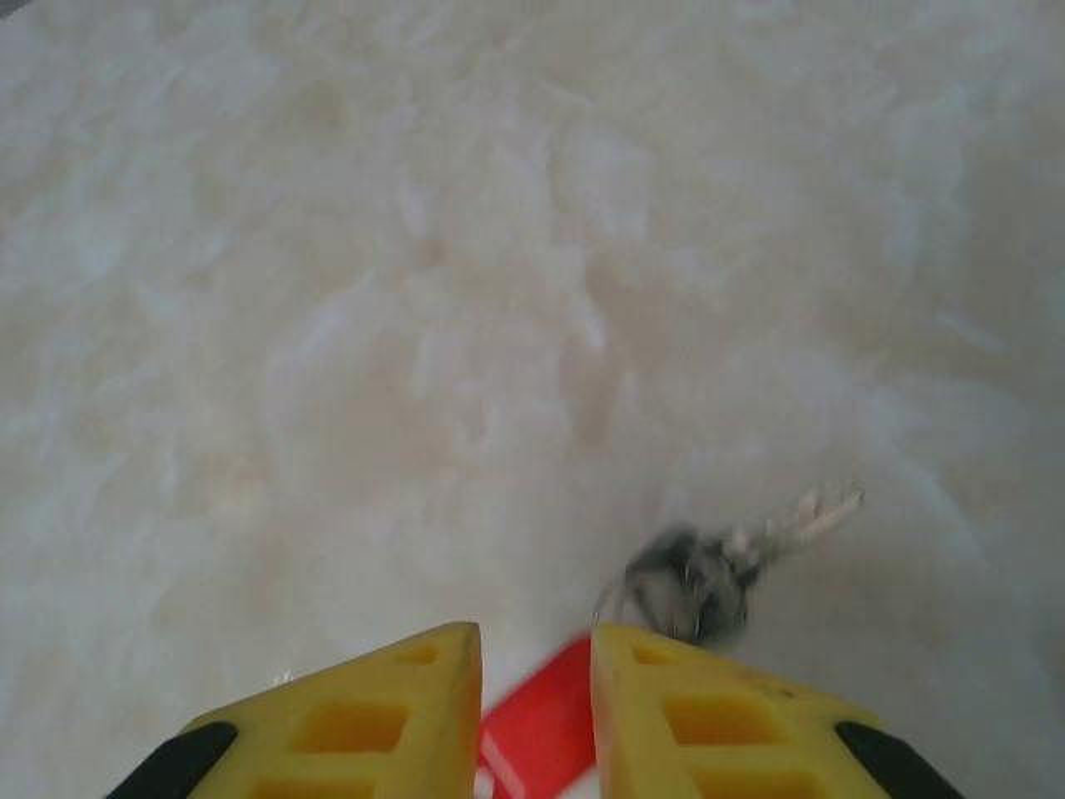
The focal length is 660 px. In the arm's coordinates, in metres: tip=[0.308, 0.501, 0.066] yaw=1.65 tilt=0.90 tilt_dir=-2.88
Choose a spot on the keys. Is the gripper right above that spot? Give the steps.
Keys: pixel (541, 724)
Spot straight below the gripper: (589, 669)
Gap right in the picture ≈ -0.010 m
Gap up in the picture ≈ -0.010 m
Picture right, in the arm's axes = (cos(yaw), sin(yaw)) = (cos(1.65), sin(1.65)) = (-0.079, 0.997)
Picture up, in the arm's axes = (-sin(yaw), cos(yaw)) = (-0.997, -0.079)
Move = gap right × picture right + gap up × picture up = -0.010 × (-0.079, 0.997) + (-0.010) × (-0.997, -0.079) = (0.011, -0.009) m
Goal = tip + move = (0.308, 0.501) + (0.011, -0.009) = (0.319, 0.492) m
Length of the move = √(0.011² + (-0.009)²) = 0.014 m
Lined up (within 0.02 m)? 0.014 < 0.02, so yes
